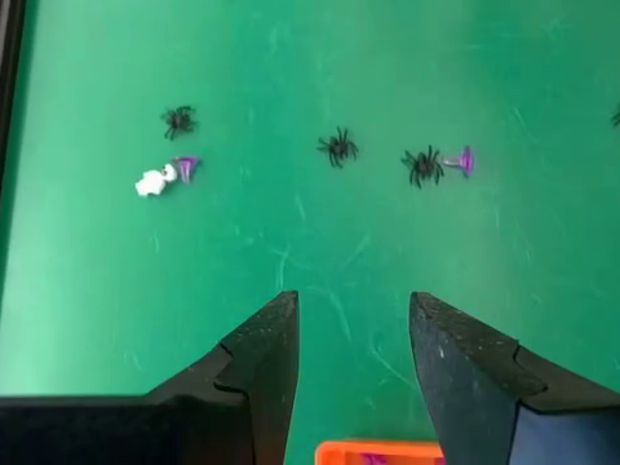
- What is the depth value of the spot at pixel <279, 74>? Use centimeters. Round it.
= 36
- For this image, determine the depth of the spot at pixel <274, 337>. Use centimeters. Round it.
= 8
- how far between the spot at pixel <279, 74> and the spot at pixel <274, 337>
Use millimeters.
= 320
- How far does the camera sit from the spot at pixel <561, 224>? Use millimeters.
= 294
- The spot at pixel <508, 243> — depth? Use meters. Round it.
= 0.30
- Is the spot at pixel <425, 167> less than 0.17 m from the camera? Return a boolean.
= False
